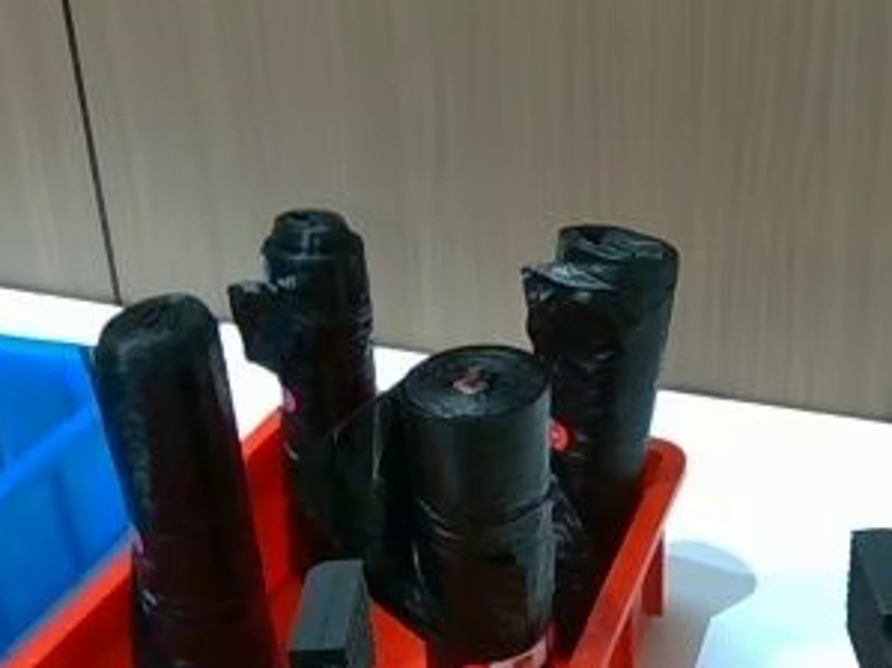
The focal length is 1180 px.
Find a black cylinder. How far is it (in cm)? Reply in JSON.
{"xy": [201, 606], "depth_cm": 38.7}
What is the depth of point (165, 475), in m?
0.37
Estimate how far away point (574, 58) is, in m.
0.61
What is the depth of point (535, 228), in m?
0.65
